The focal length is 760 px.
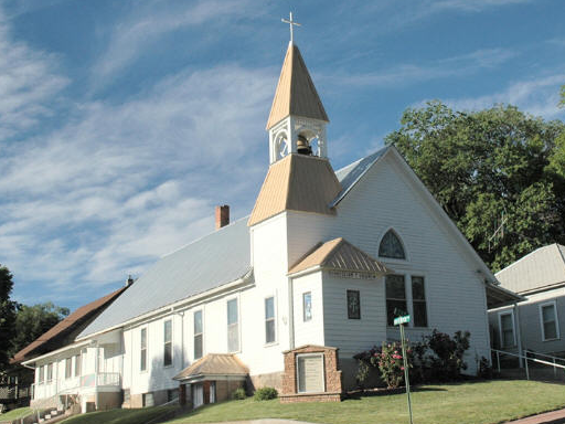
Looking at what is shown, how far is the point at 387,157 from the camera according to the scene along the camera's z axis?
89.4 feet

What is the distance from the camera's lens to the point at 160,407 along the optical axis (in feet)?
87.8

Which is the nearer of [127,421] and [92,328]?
[127,421]

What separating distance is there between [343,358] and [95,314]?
3145 cm

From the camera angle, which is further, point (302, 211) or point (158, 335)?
point (158, 335)

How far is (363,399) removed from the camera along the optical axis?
21048 millimetres

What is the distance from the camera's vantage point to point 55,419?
3586 cm

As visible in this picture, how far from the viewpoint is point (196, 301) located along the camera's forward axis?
30253mm

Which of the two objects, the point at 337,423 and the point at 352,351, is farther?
the point at 352,351

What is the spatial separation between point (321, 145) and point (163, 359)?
38.8ft

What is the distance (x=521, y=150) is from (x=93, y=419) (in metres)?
33.2

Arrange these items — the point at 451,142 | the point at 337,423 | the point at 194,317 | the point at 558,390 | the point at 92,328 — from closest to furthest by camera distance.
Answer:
the point at 337,423 < the point at 558,390 < the point at 194,317 < the point at 92,328 < the point at 451,142

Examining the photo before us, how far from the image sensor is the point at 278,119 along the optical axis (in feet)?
91.0

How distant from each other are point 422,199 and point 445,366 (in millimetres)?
6483

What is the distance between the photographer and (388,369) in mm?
22529

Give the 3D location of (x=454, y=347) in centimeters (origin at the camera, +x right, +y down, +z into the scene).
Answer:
(565, 446, 2468)

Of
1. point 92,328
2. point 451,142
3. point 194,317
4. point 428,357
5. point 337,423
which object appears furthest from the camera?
point 451,142

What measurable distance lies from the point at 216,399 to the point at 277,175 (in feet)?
26.0

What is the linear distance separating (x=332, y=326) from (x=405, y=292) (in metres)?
4.07

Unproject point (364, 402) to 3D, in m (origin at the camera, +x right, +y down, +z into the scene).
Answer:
(2.23, 5.16, 20.47)

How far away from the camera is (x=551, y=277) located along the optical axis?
35.7 m

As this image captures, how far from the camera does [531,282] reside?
3690 cm

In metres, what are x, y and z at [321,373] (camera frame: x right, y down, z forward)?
(1.15, 4.71, 22.09)
